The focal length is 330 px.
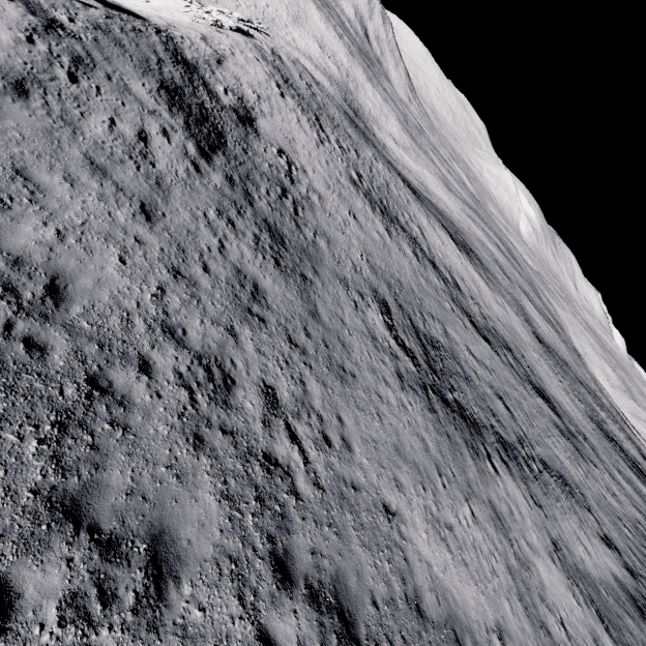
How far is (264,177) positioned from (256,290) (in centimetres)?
810

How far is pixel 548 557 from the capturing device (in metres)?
14.0

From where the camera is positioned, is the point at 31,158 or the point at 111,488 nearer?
the point at 111,488

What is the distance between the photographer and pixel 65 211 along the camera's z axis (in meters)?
8.30

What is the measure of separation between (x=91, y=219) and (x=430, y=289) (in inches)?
883

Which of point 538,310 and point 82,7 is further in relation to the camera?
point 538,310

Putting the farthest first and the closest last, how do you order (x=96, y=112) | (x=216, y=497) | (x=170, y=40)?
1. (x=170, y=40)
2. (x=96, y=112)
3. (x=216, y=497)

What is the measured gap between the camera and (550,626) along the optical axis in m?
11.6

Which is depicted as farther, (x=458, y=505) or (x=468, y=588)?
(x=458, y=505)

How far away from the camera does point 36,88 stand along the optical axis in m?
9.84

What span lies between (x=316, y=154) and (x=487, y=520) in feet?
78.7

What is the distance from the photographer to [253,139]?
1826 cm

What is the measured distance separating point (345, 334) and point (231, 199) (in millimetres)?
7365

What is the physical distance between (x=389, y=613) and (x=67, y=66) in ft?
62.1

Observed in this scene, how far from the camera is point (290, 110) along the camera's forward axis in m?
25.7

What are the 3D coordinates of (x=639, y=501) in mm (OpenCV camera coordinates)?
(28862, 16266, 30249)

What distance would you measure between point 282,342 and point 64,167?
7.74m

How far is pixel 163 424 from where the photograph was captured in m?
6.94

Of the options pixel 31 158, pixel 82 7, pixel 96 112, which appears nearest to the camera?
pixel 31 158

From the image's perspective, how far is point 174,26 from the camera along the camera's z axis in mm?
21148

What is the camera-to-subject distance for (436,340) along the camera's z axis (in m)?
20.5

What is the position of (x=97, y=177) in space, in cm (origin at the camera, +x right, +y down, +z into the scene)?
(-652, -422, 959)

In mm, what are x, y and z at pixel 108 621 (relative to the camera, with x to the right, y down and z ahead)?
(-3073, 4276, 4801)
